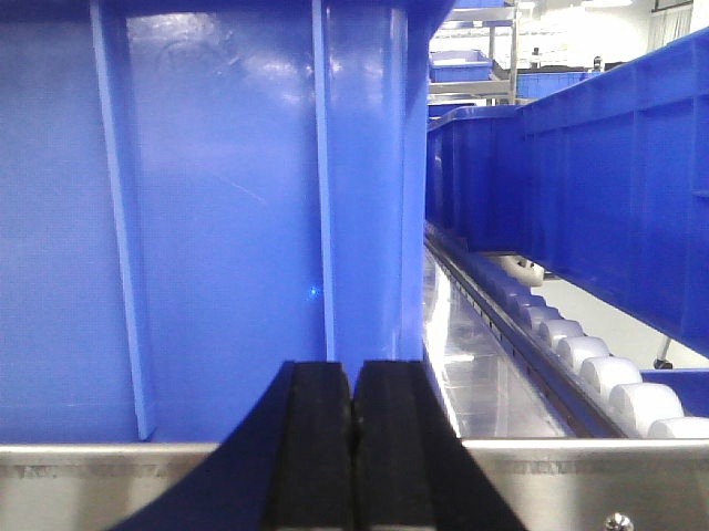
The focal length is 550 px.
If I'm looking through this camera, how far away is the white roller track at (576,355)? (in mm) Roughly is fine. approx. 336 millimetres
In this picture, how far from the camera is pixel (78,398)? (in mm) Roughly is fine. approx. 215 millimetres
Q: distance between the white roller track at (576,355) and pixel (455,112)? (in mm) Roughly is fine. approx. 406 millimetres
